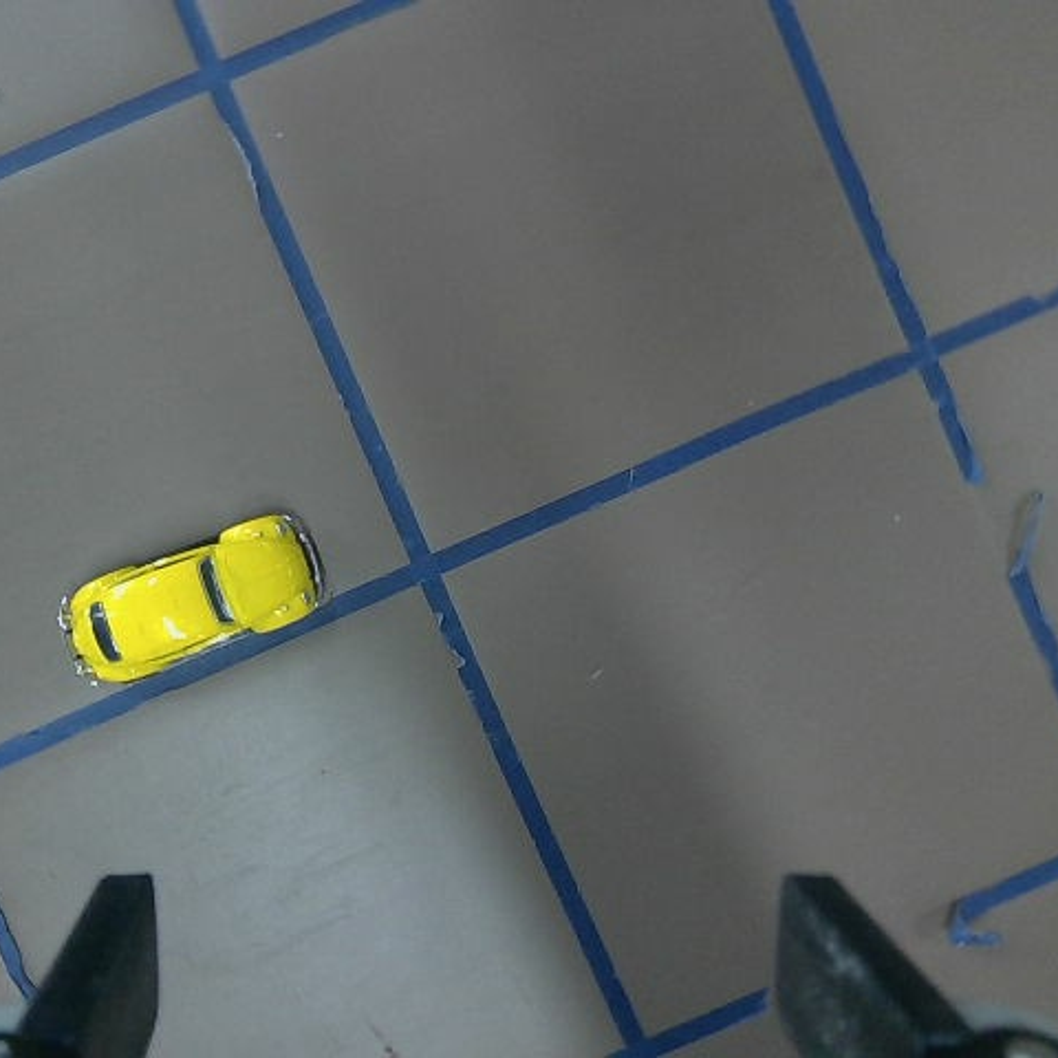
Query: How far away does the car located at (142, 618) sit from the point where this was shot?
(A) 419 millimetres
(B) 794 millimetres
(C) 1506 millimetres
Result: (A) 419 millimetres
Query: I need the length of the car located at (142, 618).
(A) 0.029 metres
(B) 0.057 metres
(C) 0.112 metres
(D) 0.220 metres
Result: (C) 0.112 metres
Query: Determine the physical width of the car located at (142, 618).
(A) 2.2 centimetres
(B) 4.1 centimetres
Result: (B) 4.1 centimetres
